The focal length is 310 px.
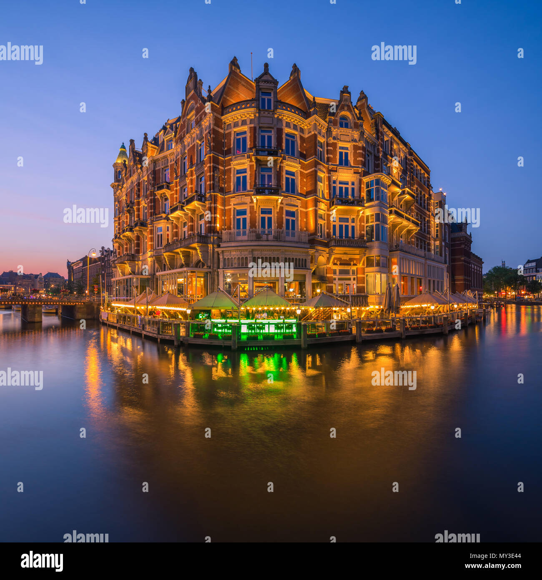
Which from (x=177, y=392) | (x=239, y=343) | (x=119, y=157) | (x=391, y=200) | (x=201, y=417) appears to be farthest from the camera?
(x=119, y=157)

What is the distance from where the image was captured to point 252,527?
4.62 m

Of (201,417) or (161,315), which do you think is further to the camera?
(161,315)

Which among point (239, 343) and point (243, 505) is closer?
point (243, 505)

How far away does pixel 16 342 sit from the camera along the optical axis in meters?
27.2

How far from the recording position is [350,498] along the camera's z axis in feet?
17.3

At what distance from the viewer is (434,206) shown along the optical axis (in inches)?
2467

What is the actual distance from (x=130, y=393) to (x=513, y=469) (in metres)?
11.2

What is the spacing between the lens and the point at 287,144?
32.3 metres

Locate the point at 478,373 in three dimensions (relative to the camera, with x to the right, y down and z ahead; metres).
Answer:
(9.32, 3.75, 14.10)

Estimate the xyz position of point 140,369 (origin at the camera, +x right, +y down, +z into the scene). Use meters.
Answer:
(-6.35, 3.85, 15.33)

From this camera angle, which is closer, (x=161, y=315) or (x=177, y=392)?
(x=177, y=392)

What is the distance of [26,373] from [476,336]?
105 feet

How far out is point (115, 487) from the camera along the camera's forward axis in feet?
18.4

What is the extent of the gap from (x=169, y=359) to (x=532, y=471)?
51.6 ft

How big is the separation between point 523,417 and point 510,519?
546 centimetres

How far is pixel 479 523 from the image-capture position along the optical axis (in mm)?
4727

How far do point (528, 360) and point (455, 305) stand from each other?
27.8 m

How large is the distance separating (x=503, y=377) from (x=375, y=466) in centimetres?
1066

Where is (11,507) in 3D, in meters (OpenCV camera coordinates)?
(-4.25, 3.56, 5.14)

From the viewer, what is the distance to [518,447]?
23.4 feet

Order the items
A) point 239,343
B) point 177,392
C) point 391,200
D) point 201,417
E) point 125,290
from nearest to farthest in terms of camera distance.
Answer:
point 201,417
point 177,392
point 239,343
point 391,200
point 125,290

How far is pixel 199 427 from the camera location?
27.0ft
